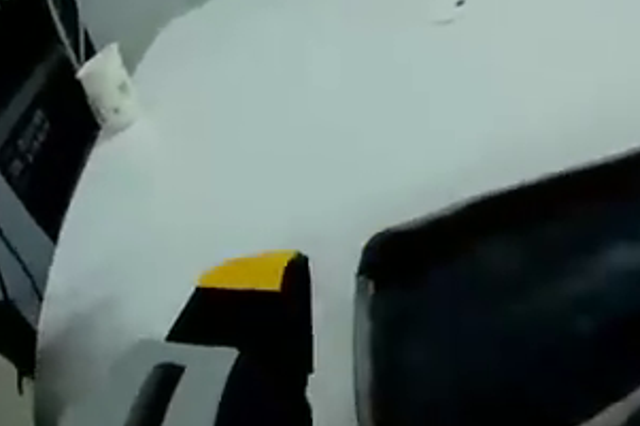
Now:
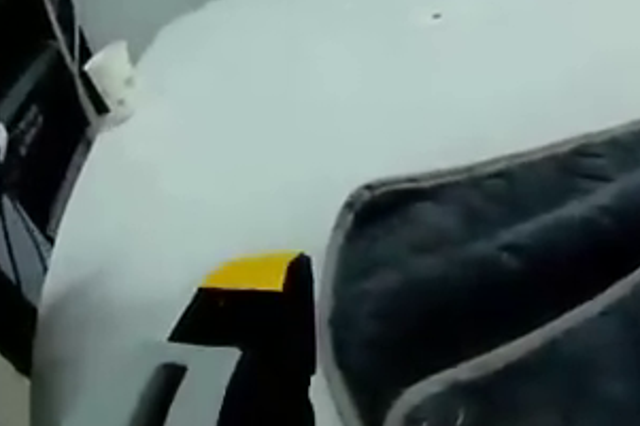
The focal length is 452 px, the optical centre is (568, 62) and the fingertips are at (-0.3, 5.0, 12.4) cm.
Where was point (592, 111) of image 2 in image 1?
[633, 123]
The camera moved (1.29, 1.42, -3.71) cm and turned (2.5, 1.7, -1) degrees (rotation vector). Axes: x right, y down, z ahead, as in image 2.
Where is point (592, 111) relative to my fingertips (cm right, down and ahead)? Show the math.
Match in image 1: (633, 123)
Lens distortion: small
Corrected for the turn = (633, 123) rotated by (-2.5, -1.7, 1) degrees = (619, 144)
Disparity in y = 144 - 111 = 33 px
Pixels from centre = 144 - 62 = 82 px
Depth = (focal length * move down - pixels from centre * move ahead) / disparity = (452 * 1.42 - 82 * (-3.71)) / 33 = (641.84 - (-304.22)) / 33 = 946.06 / 33 = 28.7 cm
Right of the camera = (x - centre x) * depth / focal length = (592 - 568) * 28.7 / 452 = 1.5 cm
Down from the camera = (y - centre y) * depth / focal length = (111 - 62) * 28.7 / 452 = 3.1 cm
From the fingertips = (right, down, depth) - fingertips = (1.5, 3.1, 28.7) - (-0.3, 5.0, 12.4) = (1.8, -1.9, 16.3) cm
Would the fingertips close on that exact spot? no
